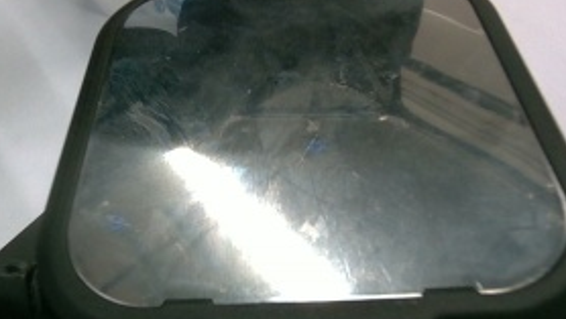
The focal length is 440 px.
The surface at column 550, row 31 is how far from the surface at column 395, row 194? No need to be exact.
Approximately 182 millimetres.
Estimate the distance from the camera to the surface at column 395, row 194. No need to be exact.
Looks like 75 millimetres.
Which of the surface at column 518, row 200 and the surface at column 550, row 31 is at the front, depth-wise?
It looks like the surface at column 518, row 200 is nearer.
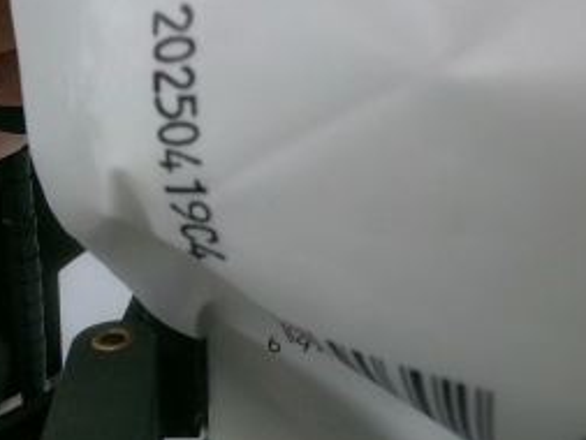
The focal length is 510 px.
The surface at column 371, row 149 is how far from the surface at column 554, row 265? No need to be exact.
Approximately 19 millimetres.
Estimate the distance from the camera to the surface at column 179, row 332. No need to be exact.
Looks like 90 millimetres.
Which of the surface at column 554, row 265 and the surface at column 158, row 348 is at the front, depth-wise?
It looks like the surface at column 554, row 265 is nearer.
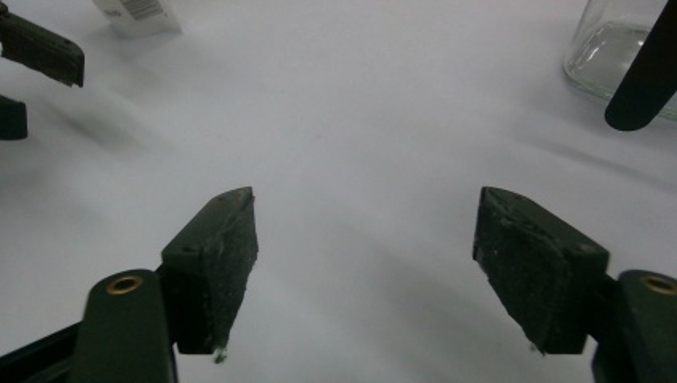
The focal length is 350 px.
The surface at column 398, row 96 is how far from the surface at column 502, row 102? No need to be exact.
Approximately 56 millimetres.
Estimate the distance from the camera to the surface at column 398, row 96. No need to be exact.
Looks like 201 millimetres.
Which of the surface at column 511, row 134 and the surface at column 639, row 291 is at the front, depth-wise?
It looks like the surface at column 639, row 291 is nearer.
